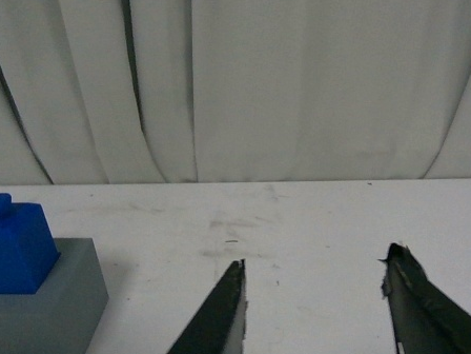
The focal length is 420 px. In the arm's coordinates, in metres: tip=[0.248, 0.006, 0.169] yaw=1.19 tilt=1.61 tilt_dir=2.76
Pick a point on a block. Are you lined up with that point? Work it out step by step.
Block: pixel (8, 335)
Going straight down, the gripper lands: below the image
Gap right in the image ~ -0.209 m
Gap up in the image ~ 0.147 m
Image right, in the arm's axes = (cos(yaw), sin(yaw)) = (cos(1.19), sin(1.19)) = (0.372, 0.928)
Image up, in the arm's axes = (-sin(yaw), cos(yaw)) = (-0.928, 0.372)
Move = gap right * image right + gap up * image up = -0.209 * (0.372, 0.928) + 0.147 * (-0.928, 0.372) = (-0.214, -0.139) m
Goal = tip + move = (0.248, 0.006) + (-0.214, -0.139) = (0.034, -0.133) m
Distance to move = sqrt((-0.214)**2 + (-0.139)**2) = 0.255 m
Lined up (within 0.02 m)? 0.255 >= 0.02, so no
